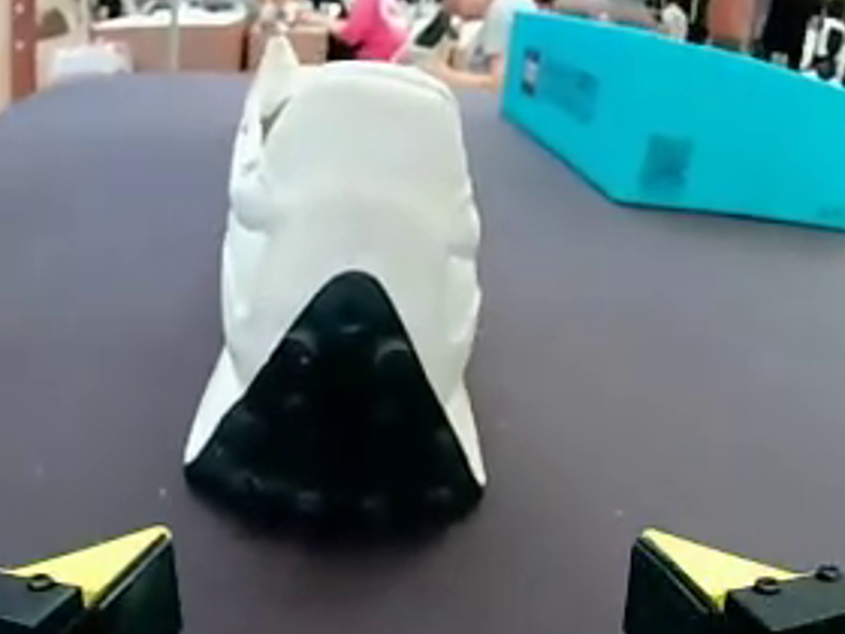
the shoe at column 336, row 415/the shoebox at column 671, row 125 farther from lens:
the shoebox
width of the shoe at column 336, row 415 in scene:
6.9 centimetres
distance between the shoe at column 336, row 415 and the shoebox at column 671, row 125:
42.1 centimetres
